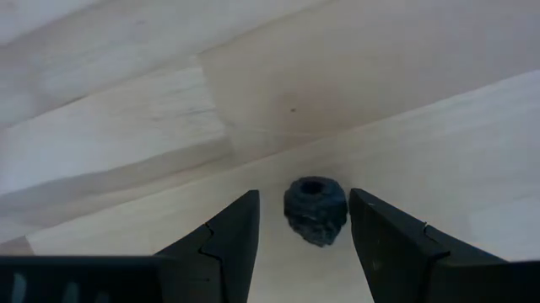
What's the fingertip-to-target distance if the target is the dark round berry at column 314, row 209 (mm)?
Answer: Estimated at 11 millimeters.
